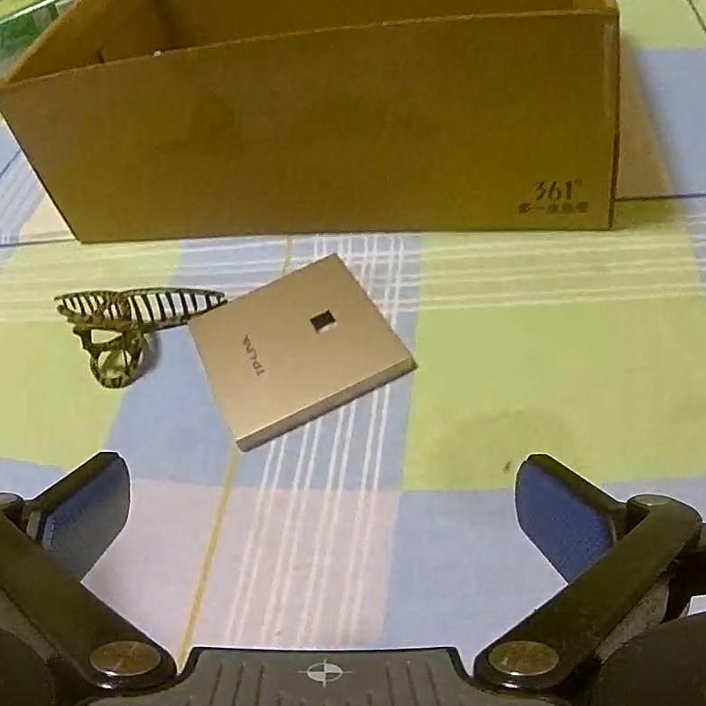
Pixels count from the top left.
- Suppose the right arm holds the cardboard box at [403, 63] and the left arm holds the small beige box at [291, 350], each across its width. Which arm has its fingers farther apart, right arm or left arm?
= right arm
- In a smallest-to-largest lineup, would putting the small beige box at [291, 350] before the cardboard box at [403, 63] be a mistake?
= no
